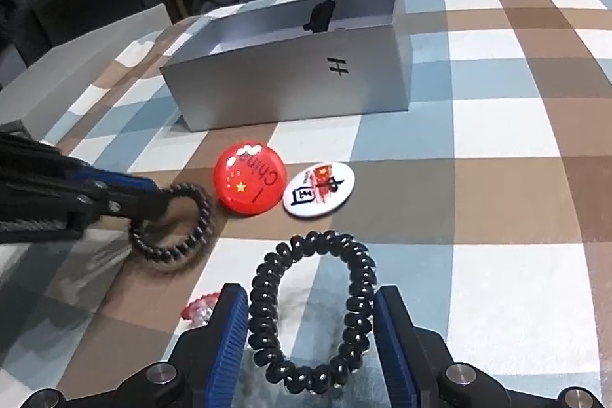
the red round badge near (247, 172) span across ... 4.2 cm
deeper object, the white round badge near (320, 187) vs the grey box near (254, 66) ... The grey box
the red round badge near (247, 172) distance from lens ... 23.0 cm
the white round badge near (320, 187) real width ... 4.2 cm
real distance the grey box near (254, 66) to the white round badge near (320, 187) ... 10.6 cm
